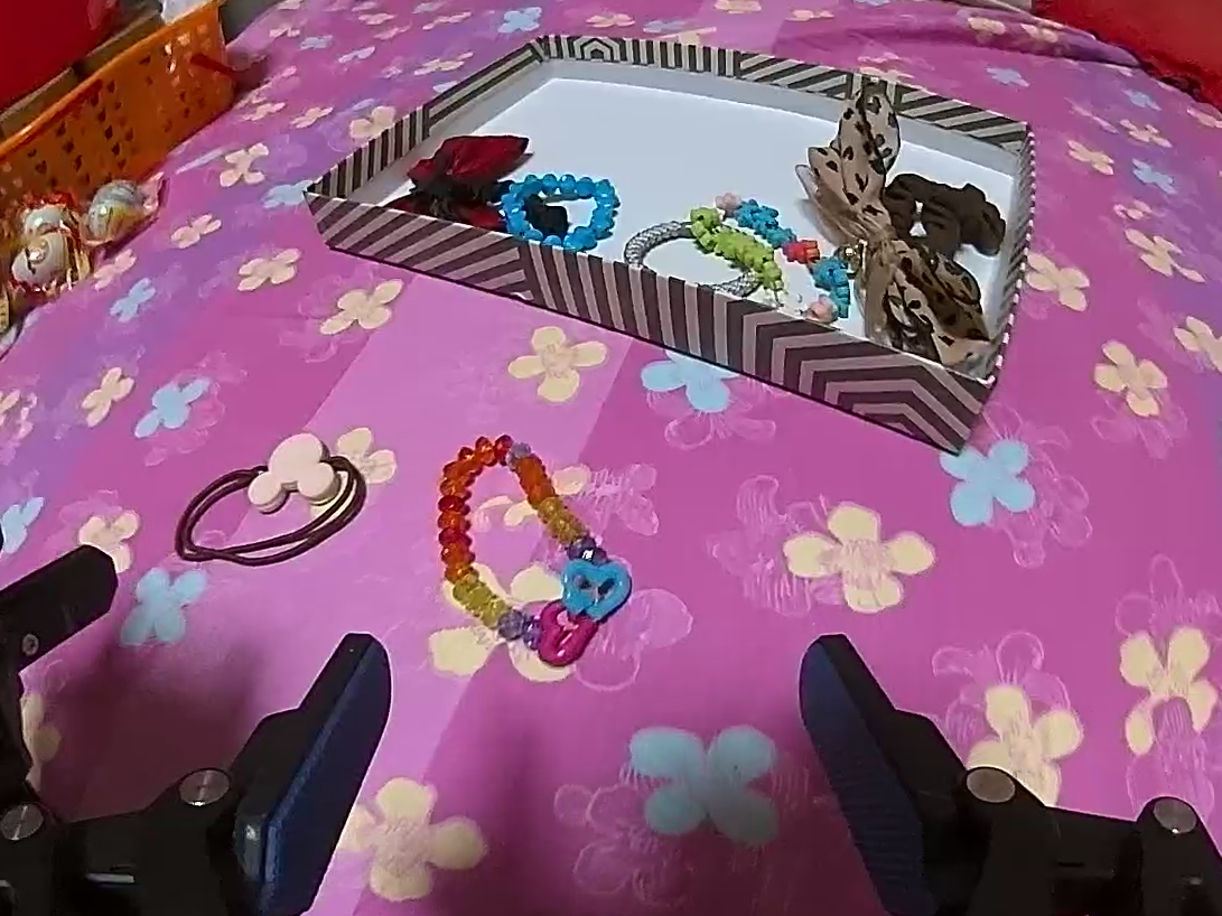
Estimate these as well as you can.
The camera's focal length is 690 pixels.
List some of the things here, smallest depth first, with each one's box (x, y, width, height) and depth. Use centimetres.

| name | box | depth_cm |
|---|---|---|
| colorful beaded bracelet | [438, 436, 194, 231] | 20.0 |
| brown hair tie | [175, 456, 192, 111] | 23.9 |
| dark brown scrunchie | [883, 174, 123, 85] | 25.6 |
| colorful beaded bracelet | [717, 194, 134, 130] | 26.4 |
| blue beaded bracelet | [500, 174, 119, 77] | 31.2 |
| dark red scrunchie | [391, 134, 177, 101] | 31.3 |

